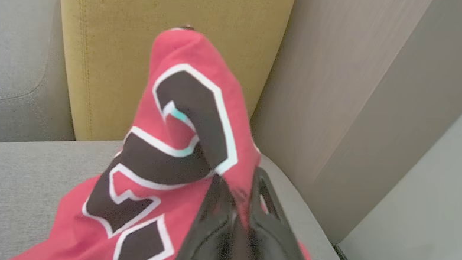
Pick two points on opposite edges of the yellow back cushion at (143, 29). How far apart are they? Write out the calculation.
True span ~ 30.1 cm
Edge pixels: (62, 29), (286, 29)
Span in the image = 286 - 62 = 224 px
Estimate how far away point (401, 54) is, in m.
0.309
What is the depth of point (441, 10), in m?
0.280
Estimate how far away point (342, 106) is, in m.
0.390
